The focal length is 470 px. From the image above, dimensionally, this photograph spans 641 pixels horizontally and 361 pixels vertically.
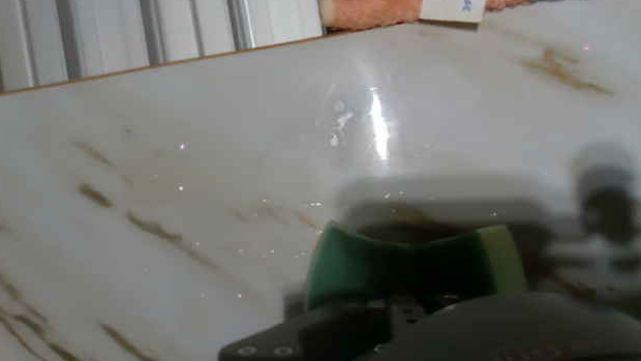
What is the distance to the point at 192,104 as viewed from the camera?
0.239m

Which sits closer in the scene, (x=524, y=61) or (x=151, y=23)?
(x=524, y=61)

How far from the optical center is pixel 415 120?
22.7 cm

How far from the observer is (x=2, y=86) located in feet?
0.824

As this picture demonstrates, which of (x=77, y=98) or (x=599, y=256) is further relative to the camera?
(x=77, y=98)

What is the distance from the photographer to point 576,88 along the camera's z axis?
21.9cm

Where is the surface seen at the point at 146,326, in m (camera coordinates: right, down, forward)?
(-0.089, 0.075, 0.242)

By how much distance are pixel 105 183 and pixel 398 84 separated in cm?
15.7

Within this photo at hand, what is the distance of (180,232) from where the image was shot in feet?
0.786

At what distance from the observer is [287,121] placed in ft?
0.766

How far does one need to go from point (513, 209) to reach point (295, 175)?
0.350 ft

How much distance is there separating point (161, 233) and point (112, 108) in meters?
0.069

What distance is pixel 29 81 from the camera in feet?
0.819

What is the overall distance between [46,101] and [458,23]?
0.213 metres

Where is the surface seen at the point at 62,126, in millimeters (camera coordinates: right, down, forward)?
(-133, -28, 246)

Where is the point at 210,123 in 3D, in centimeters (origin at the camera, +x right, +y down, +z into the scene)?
(-5.6, -2.9, 23.8)

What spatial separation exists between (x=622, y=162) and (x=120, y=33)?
0.255 meters

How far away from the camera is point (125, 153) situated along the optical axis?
24.2 cm

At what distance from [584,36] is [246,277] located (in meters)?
0.200

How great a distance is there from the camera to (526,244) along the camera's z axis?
0.222m
